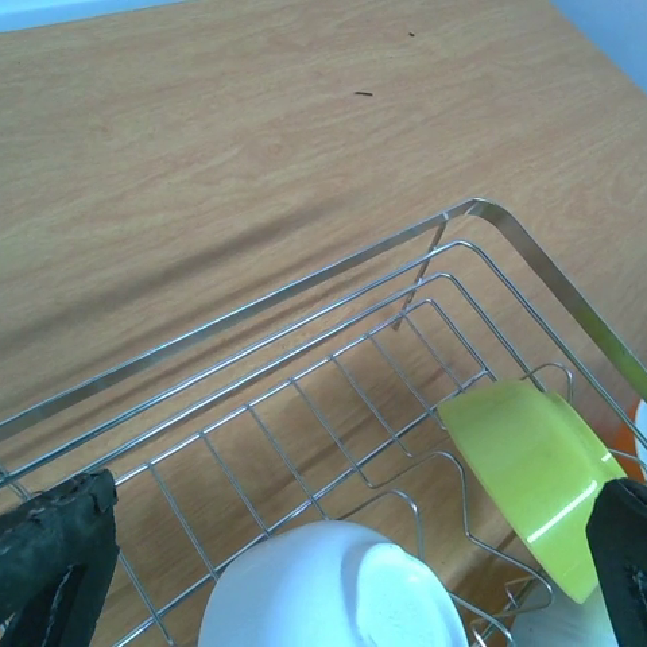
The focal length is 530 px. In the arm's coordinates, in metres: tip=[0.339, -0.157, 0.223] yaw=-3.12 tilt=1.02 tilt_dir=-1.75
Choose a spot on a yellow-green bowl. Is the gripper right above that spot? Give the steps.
Yellow-green bowl: pixel (535, 457)
Spot straight below the gripper: (256, 565)
Gap right in the picture ≈ 0.112 m
Gap up in the picture ≈ 0.046 m
Picture right, in the arm's axes = (cos(yaw), sin(yaw)) = (cos(-3.12), sin(-3.12)) = (-1.000, -0.022)
Picture up, in the arm's axes = (-sin(yaw), cos(yaw)) = (0.022, -1.000)
Move = gap right × picture right + gap up × picture up = 0.112 × (-1.000, -0.022) + 0.046 × (0.022, -1.000) = (-0.111, -0.048) m
Target = tip + move = (0.339, -0.157) + (-0.111, -0.048) = (0.228, -0.205) m
Distance to move = √((-0.111)² + (-0.048)²) = 0.121 m
Lined up (within 0.02 m)? 0.121 ≥ 0.02, so no
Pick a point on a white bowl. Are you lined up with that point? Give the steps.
White bowl: pixel (329, 582)
Spot straight below the gripper: (256, 565)
Gap right in the picture ≈ 0.023 m
Gap up in the picture ≈ -0.005 m
Picture right, in the arm's axes = (cos(yaw), sin(yaw)) = (cos(-3.12), sin(-3.12)) = (-1.000, -0.022)
Picture up, in the arm's axes = (-sin(yaw), cos(yaw)) = (0.022, -1.000)
Move = gap right × picture right + gap up × picture up = 0.023 × (-1.000, -0.022) + (-0.005) × (0.022, -1.000) = (-0.023, 0.004) m
Target = tip + move = (0.339, -0.157) + (-0.023, 0.004) = (0.316, -0.153) m
Distance to move = √((-0.023)² + 0.004²) = 0.023 m
Lined up (within 0.02 m)? 0.023 ≥ 0.02, so no
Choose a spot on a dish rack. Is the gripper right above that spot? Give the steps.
Dish rack: pixel (221, 411)
Spot straight below the gripper: (256, 565)
Gap right in the picture ≈ -0.016 m
Gap up in the picture ≈ 0.091 m
Picture right, in the arm's axes = (cos(yaw), sin(yaw)) = (cos(-3.12), sin(-3.12)) = (-1.000, -0.022)
Picture up, in the arm's axes = (-sin(yaw), cos(yaw)) = (0.022, -1.000)
Move = gap right × picture right + gap up × picture up = -0.016 × (-1.000, -0.022) + 0.091 × (0.022, -1.000) = (0.018, -0.091) m
Target = tip + move = (0.339, -0.157) + (0.018, -0.091) = (0.357, -0.248) m
Distance to move = √(0.018² + (-0.091)²) = 0.093 m
Lined up (within 0.02 m)? 0.093 ≥ 0.02, so no
